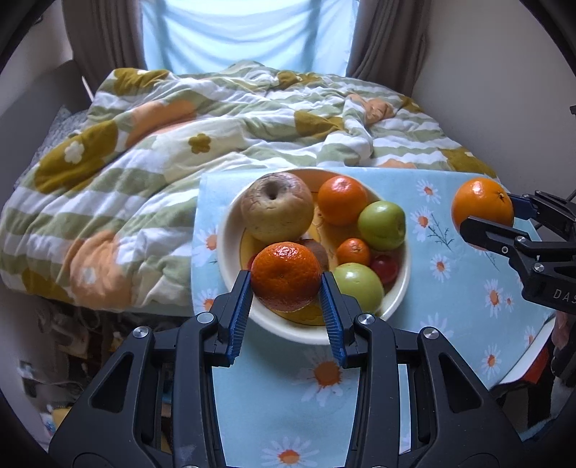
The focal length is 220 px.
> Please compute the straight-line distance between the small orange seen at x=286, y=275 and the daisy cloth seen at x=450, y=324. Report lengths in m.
0.244 metres
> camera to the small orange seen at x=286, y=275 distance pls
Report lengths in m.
0.105 metres
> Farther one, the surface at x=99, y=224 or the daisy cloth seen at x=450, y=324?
The surface at x=99, y=224
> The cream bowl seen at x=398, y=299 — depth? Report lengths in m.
0.180 metres
